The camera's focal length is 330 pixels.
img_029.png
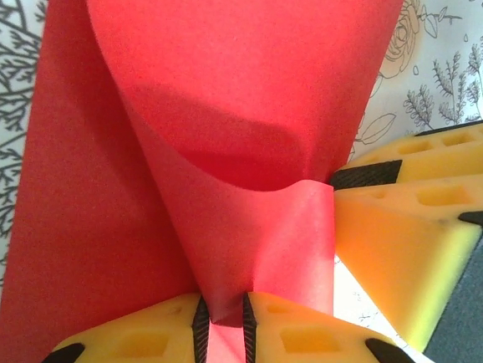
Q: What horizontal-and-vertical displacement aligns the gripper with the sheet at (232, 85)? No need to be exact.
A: 0 cm to the right / 6 cm up.
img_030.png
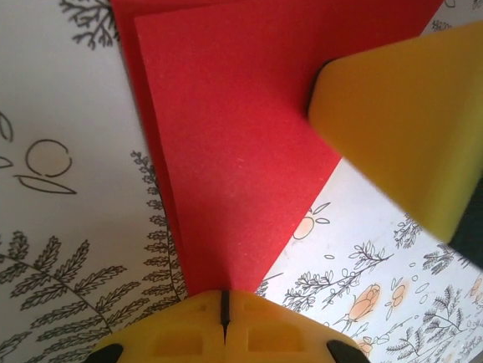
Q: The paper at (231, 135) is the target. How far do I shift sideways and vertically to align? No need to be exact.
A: 0 cm to the right / 5 cm up.
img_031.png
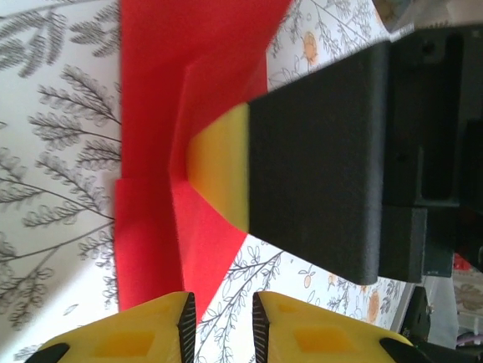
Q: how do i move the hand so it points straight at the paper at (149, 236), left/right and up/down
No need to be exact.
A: 3 cm to the left / 0 cm up.
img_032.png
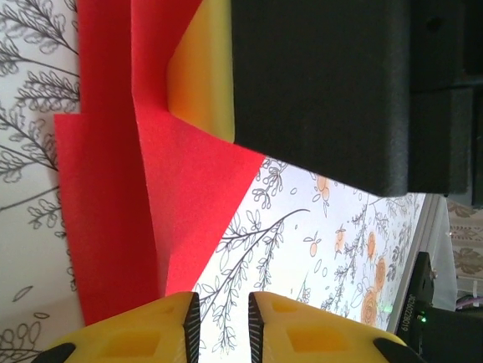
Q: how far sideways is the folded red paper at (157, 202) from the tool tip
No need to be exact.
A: 2 cm to the left.
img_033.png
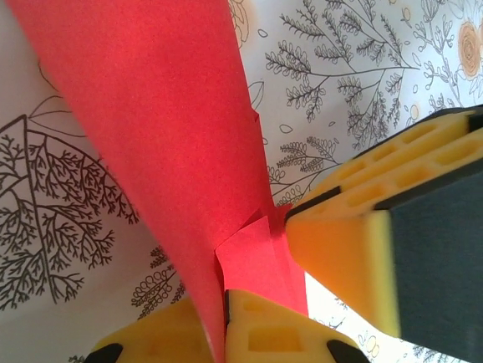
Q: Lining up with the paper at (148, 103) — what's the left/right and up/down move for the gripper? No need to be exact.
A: 2 cm to the left / 5 cm up.
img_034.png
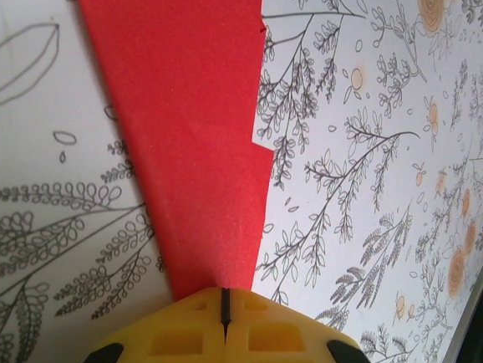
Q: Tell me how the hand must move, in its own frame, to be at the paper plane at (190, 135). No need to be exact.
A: 1 cm to the left / 5 cm up / 1 cm forward.
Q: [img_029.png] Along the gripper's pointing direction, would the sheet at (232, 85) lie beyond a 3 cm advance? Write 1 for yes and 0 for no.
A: 0
